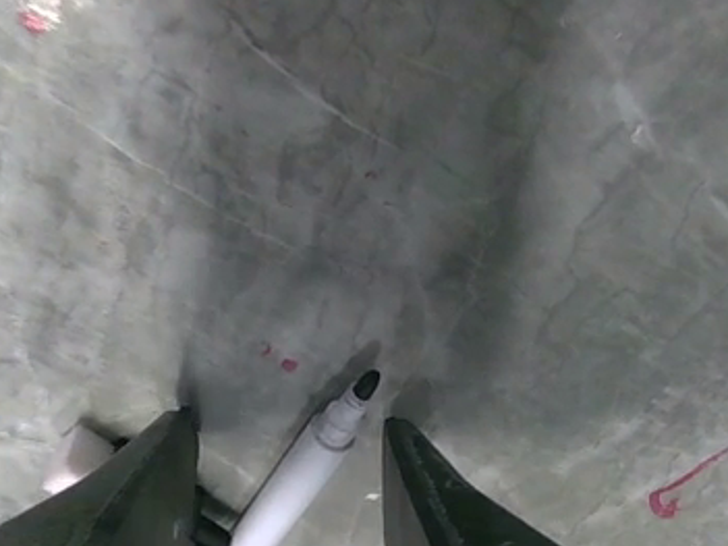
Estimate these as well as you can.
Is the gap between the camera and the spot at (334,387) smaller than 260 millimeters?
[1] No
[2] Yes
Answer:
[2] Yes
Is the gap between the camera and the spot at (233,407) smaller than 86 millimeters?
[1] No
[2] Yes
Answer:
[1] No
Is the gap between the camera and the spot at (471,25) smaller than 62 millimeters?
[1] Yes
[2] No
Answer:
[2] No
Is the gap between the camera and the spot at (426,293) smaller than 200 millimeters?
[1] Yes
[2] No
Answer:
[1] Yes
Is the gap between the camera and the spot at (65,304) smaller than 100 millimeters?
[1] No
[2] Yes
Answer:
[1] No
